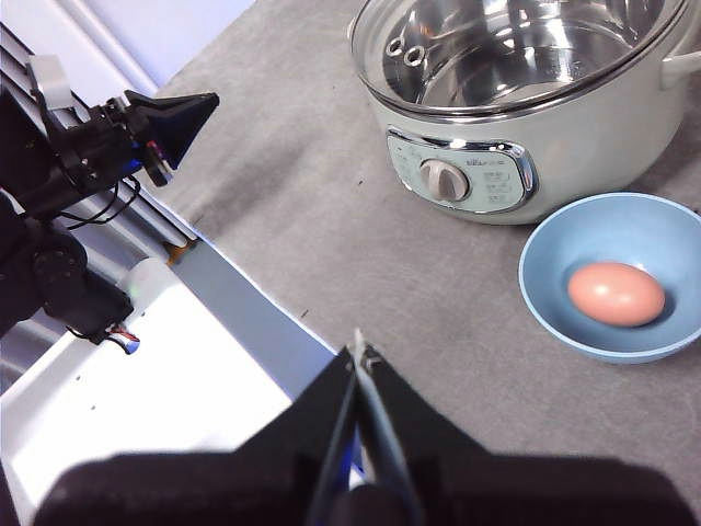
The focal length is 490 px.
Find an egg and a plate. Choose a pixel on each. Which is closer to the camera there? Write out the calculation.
Egg: at (617, 293), depth ~ 32.5 cm
Plate: at (564, 237), depth ~ 35.8 cm
Comparison: 32.5 < 35.8
Answer: egg
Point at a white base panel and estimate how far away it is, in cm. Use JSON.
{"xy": [164, 382], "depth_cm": 47.9}
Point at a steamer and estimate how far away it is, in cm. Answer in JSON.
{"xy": [581, 164], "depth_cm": 33.7}
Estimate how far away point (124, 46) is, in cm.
129.6
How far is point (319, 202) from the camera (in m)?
0.526
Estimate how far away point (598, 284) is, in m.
0.331
